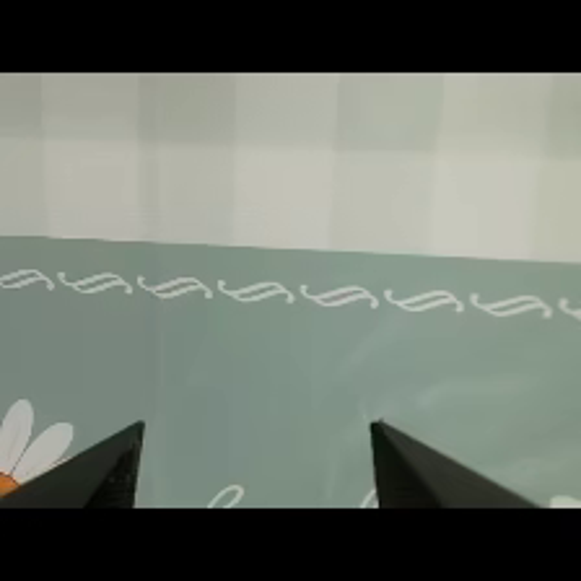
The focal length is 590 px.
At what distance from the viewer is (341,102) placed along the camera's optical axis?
23.6cm

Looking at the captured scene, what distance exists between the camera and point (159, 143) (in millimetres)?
247

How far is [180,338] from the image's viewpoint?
0.27 m

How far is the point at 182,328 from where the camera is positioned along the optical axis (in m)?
0.27

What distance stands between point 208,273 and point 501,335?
129mm

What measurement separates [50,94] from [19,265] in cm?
7.5

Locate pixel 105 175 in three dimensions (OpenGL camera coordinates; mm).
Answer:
(-63, 63, -253)

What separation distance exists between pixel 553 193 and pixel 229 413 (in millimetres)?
166

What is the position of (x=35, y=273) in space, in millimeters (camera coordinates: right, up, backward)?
(-97, 22, -266)

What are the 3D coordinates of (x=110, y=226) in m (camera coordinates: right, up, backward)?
(-0.062, 0.042, -0.258)

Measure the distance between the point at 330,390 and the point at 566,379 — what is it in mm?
101

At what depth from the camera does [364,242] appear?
24.9cm

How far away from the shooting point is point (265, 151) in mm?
244

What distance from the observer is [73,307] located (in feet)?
0.88

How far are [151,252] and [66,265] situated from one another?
0.130ft

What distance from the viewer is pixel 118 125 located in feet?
0.81

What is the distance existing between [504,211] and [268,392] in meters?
0.13

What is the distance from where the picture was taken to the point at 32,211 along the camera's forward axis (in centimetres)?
25.9
